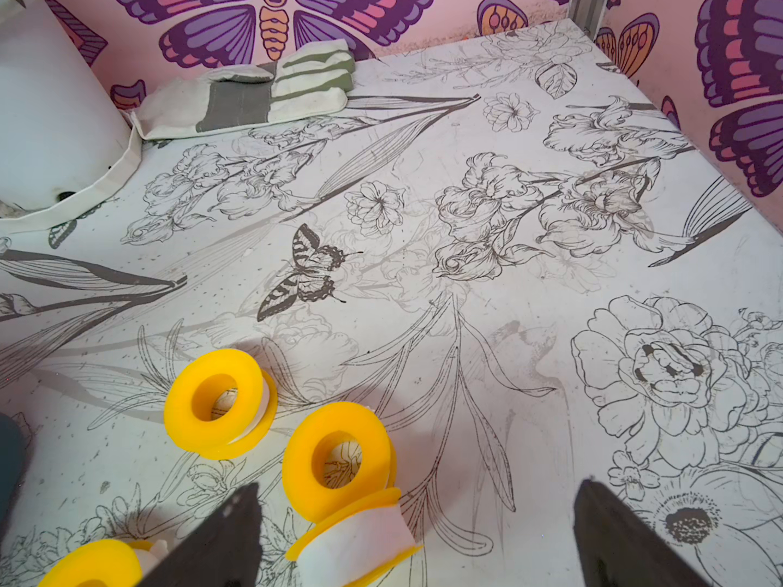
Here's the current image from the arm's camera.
If someone slid the tape over to the yellow-flanged spool seen at x=225, y=437, would it travel up or down in the frame? Up.
To get to the yellow-flanged spool seen at x=225, y=437, must the tape move right or left in the picture? Right.
Left or right: which way does the yellow spool seen at x=341, y=421 travel to reach the tape in this shot? Left.
Relative to the yellow spool seen at x=341, y=421, is the tape up or down in the image? Down.
After a forward step of 10 centimetres, would the gripper's fingertips sit beyond the tape? Yes.
